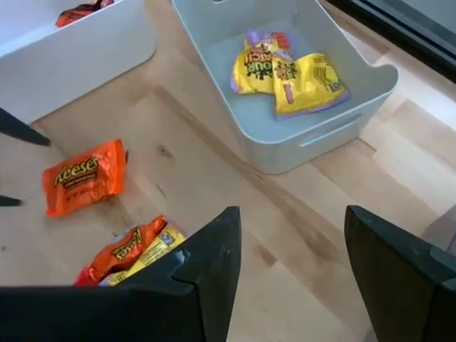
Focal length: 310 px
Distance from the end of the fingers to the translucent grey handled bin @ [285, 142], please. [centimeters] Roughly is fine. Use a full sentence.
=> The separation between the fingertips and the translucent grey handled bin @ [285, 142] measures 13 cm.
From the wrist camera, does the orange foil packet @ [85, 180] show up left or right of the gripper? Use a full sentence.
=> From the hand's current position, the orange foil packet @ [85, 180] is to the left.
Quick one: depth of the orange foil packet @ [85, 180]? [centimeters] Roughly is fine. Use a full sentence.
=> The photo places the orange foil packet @ [85, 180] at a depth of 28 cm.
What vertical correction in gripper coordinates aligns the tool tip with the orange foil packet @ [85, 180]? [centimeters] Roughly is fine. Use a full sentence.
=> The up/down offset of the orange foil packet @ [85, 180] from the tool axis, in the end effector's frame, is 5 cm down.
